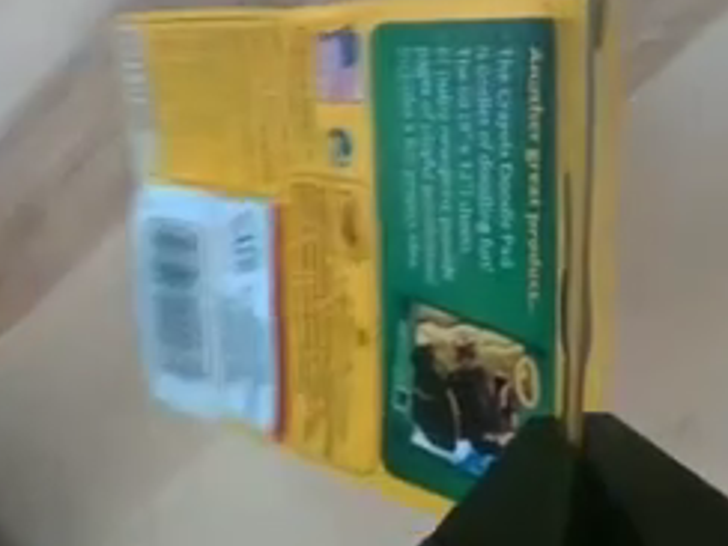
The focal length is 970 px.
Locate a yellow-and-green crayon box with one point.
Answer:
[365, 234]

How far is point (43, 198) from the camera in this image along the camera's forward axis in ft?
0.647

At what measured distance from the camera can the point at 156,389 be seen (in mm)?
196

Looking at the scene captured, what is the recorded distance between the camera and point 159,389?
0.194m

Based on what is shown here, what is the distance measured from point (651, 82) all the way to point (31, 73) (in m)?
0.116

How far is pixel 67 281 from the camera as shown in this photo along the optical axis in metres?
0.200

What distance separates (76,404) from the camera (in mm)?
205

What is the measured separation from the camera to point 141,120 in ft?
0.615

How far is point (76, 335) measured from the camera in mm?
202

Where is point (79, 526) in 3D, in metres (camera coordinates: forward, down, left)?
(0.211, 0.053, 0.059)

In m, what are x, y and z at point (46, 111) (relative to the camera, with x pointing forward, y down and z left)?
(0.193, -0.031, 0.059)

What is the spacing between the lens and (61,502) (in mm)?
211
